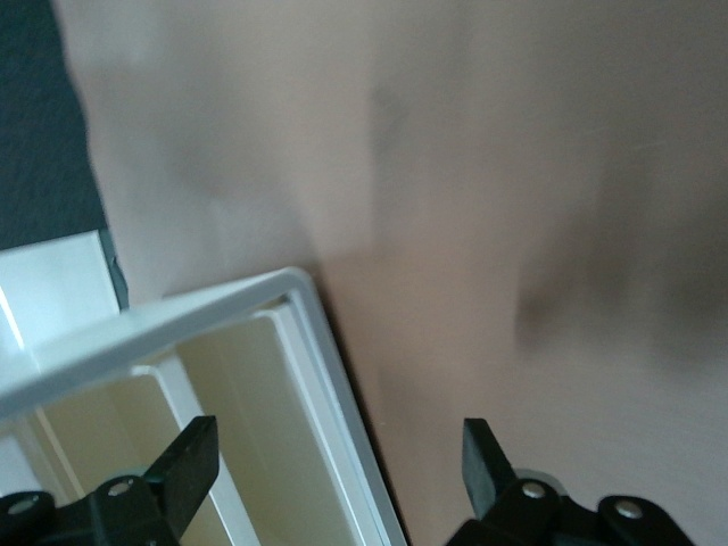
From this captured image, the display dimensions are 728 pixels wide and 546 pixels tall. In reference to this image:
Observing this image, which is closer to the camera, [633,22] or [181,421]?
[633,22]

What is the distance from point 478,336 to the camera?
0.613ft

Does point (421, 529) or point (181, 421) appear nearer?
point (181, 421)

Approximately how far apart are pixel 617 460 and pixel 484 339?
0.208ft

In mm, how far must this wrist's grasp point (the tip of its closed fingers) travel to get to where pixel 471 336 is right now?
71

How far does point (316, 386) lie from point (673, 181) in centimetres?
20.2

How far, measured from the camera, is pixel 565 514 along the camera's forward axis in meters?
0.102

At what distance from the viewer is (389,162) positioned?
19.2cm

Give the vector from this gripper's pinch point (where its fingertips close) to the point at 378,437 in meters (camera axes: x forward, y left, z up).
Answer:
(0.104, -0.017, -0.035)

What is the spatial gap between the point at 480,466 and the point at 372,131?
0.459ft

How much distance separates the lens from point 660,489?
150 mm

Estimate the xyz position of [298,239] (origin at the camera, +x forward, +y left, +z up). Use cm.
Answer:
(26.3, 4.1, 2.3)

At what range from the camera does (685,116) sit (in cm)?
11.3

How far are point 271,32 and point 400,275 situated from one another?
0.140 meters

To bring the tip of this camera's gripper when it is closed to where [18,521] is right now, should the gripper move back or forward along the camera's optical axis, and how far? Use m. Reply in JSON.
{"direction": "back", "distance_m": 0.069}

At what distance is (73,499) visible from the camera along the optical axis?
0.640 feet

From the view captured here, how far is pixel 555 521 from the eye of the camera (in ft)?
0.321

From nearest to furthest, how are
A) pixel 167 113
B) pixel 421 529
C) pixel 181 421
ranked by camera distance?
pixel 181 421 < pixel 421 529 < pixel 167 113

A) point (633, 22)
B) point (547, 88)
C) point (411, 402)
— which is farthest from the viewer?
point (411, 402)

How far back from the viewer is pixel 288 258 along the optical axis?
27.8 centimetres

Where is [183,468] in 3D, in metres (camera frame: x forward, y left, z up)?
(0.125, 0.053, -0.054)

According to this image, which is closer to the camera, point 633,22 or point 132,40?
point 633,22

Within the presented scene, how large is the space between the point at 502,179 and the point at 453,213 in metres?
0.026

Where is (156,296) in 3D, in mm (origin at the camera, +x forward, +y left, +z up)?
(524, 252, -22)

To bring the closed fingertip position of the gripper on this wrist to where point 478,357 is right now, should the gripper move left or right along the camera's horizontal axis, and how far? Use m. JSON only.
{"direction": "right", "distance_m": 0.058}

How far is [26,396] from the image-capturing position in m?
0.170

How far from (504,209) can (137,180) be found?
0.409 meters
